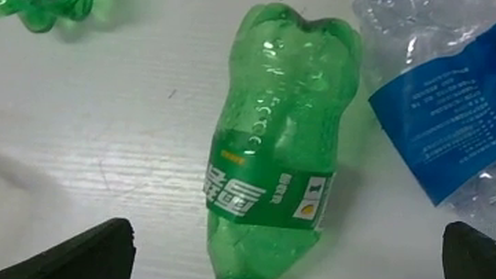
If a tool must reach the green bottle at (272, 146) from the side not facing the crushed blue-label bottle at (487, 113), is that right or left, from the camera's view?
left
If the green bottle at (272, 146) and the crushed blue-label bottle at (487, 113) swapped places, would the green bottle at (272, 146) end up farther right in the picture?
yes
